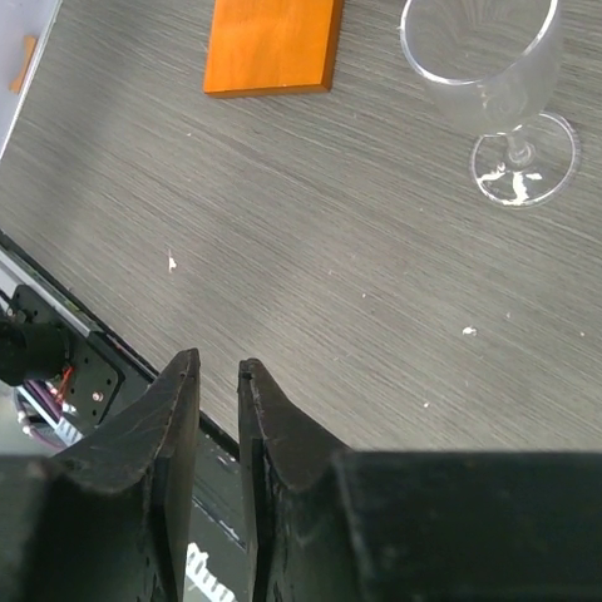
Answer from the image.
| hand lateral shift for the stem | right by 20.6 centimetres |
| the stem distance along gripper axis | 23.6 centimetres |
